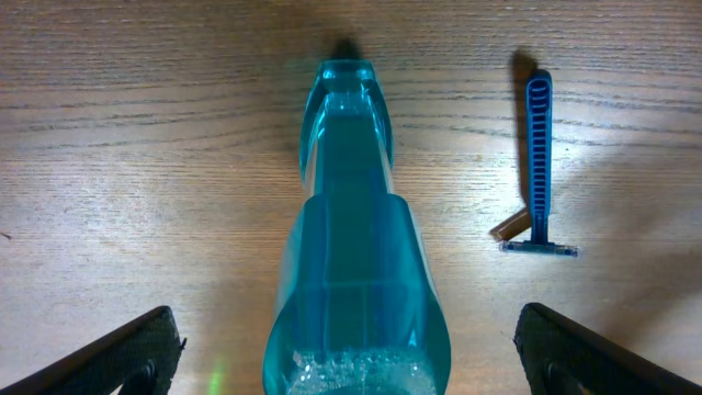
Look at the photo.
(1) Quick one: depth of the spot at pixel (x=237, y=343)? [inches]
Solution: 11.3 in.
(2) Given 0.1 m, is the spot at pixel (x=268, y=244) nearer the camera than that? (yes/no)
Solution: No.
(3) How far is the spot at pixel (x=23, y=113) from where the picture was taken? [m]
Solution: 0.167 m.
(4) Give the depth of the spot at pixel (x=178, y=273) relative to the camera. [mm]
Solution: 235 mm.
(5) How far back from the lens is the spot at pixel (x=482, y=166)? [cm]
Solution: 19.4 cm.
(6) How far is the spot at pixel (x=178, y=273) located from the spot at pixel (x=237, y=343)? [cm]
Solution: 8.8 cm.
